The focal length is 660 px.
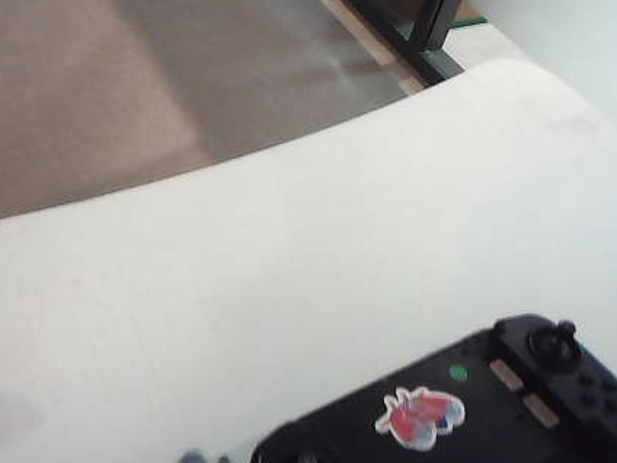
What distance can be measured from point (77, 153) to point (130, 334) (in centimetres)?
110.9

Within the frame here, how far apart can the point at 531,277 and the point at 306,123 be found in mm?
1170

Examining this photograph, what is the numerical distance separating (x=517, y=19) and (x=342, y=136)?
112.2 centimetres

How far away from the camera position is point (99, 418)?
0.342 m

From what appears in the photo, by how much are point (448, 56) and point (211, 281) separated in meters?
1.533

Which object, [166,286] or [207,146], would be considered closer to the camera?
[166,286]

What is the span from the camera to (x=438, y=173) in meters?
0.521

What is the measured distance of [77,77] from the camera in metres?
1.535

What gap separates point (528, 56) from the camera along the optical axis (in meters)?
1.473

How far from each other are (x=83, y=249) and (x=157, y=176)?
1011 mm

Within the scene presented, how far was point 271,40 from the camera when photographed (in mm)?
1784

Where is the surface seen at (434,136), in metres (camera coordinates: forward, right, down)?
(0.550, 0.103, -0.079)

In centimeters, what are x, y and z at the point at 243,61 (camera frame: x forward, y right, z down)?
(169.8, -16.8, -44.0)

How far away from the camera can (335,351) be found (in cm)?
39.8

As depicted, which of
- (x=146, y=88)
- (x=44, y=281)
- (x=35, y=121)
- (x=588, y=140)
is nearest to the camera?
(x=44, y=281)

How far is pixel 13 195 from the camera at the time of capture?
1.286 meters

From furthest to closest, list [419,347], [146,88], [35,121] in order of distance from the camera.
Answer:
1. [146,88]
2. [35,121]
3. [419,347]

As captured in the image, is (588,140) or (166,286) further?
(588,140)

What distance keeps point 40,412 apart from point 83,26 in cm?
152.4

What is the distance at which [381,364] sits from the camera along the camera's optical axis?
0.400 m

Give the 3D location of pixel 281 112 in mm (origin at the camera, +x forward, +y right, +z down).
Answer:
(1598, -65, -289)

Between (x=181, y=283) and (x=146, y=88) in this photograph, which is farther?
(x=146, y=88)

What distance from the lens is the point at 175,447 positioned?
13.43 inches
